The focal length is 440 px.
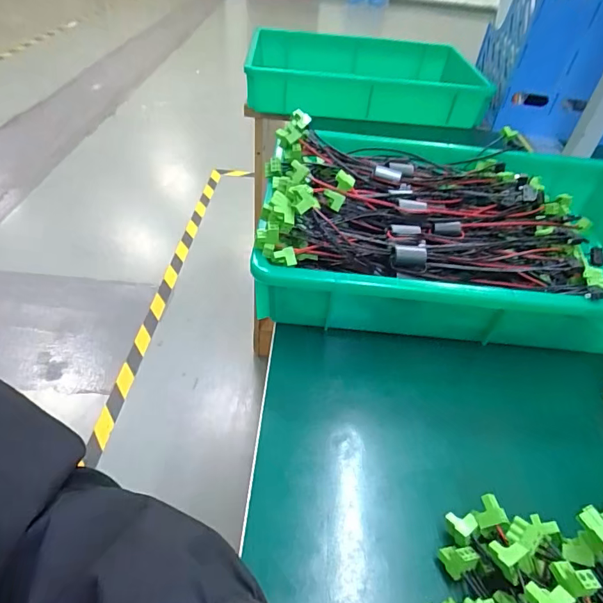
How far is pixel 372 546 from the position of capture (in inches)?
11.21

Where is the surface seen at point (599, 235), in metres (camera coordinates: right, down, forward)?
(0.368, -0.082, 0.539)

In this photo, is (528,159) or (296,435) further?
(528,159)

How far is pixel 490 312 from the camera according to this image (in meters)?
0.38

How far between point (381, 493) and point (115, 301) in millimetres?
1492

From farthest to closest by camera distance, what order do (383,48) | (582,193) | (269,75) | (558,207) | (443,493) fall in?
(383,48) > (269,75) > (582,193) > (558,207) > (443,493)

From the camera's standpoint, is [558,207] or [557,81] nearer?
[558,207]

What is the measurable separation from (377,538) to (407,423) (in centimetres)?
9.7

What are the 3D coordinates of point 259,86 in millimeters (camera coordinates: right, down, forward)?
(-75, -387, 786)

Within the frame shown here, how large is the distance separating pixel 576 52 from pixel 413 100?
0.909 ft

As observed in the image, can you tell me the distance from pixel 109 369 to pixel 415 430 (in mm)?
1254

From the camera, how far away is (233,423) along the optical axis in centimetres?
126.6

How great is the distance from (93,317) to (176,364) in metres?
0.40

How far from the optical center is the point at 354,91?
769mm

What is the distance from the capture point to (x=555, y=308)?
36.5 centimetres

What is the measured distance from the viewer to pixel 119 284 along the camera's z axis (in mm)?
1670

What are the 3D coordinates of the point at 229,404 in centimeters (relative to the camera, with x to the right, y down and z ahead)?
(-21.5, 30.7, 130.3)

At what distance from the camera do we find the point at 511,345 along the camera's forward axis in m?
0.42

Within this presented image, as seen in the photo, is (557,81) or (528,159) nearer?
(528,159)

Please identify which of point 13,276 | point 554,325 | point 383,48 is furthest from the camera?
point 13,276

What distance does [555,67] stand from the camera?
0.78 meters

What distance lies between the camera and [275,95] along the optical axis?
2.587ft

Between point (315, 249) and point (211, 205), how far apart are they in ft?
6.85
